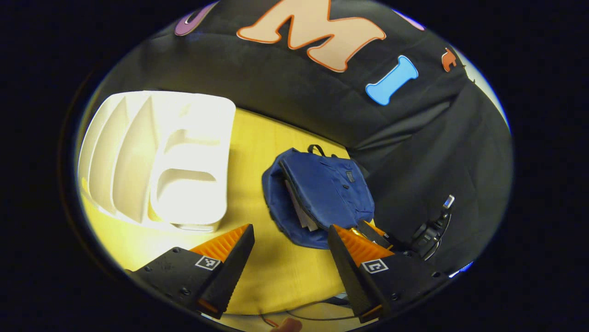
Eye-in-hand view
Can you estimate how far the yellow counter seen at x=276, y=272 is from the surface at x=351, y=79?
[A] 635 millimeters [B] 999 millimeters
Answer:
A
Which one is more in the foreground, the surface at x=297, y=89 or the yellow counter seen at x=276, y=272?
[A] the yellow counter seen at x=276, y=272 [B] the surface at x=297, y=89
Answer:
A
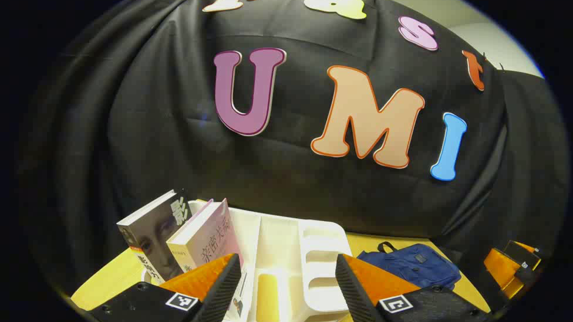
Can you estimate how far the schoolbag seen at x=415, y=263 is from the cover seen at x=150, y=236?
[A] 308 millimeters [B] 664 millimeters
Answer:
B
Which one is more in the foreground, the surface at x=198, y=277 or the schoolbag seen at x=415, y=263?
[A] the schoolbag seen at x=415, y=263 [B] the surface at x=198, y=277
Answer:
B
